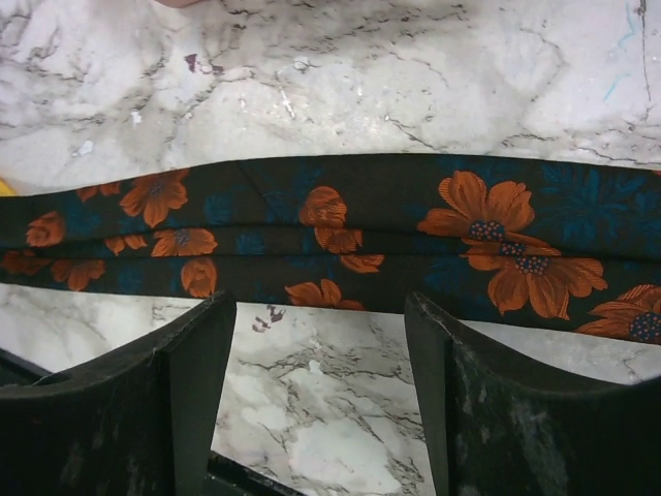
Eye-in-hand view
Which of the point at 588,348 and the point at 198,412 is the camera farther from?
point at 588,348
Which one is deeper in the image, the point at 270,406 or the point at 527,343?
point at 270,406
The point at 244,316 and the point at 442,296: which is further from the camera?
point at 244,316
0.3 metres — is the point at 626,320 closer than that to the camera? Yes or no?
yes
